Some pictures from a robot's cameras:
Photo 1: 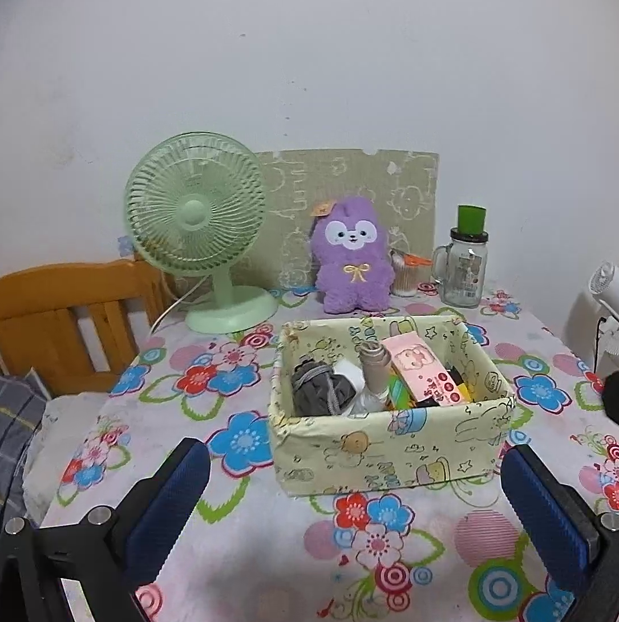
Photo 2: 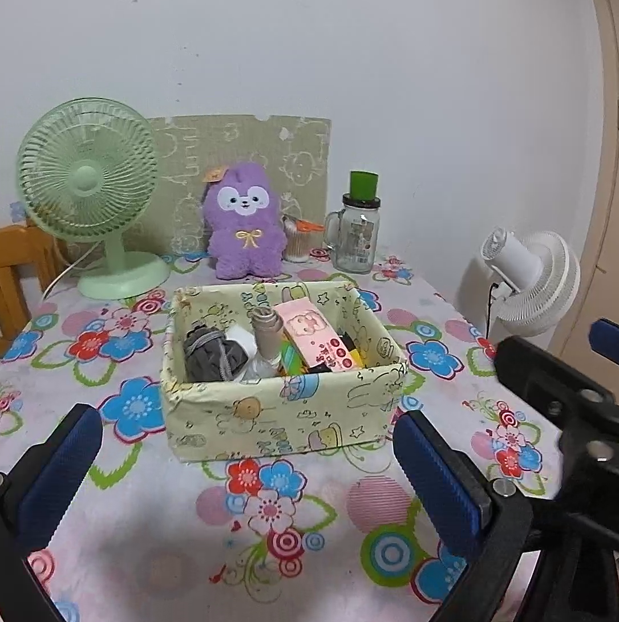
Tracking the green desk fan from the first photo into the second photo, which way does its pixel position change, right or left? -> left
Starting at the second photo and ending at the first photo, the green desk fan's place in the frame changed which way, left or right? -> right
